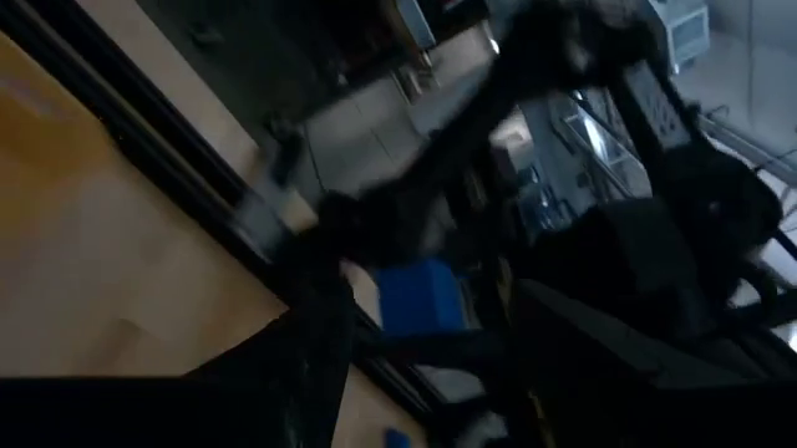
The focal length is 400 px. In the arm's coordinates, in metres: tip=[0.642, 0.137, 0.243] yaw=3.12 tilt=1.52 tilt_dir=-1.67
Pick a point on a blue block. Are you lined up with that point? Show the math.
Blue block: at (419, 286)
Where the gripper would land if lowered vertically: below the image
Gap right in the image ≈ 0.044 m
Gap up in the image ≈ 0.086 m
Image right, in the arm's axes = (cos(yaw), sin(yaw)) = (cos(3.12), sin(3.12)) = (-1.000, 0.022)
Image up, in the arm's axes = (-sin(yaw), cos(yaw)) = (-0.022, -1.000)
Move = gap right * image right + gap up * image up = 0.044 * (-1.000, 0.022) + 0.086 * (-0.022, -1.000) = (-0.046, -0.085) m
Target = tip + move = (0.642, 0.137) + (-0.046, -0.085) = (0.596, 0.052) m
Length of the move = sqrt((-0.046)^2 + (-0.085)^2) = 0.097 m
Lined up (within 0.02 m)? 0.097 >= 0.02, so no
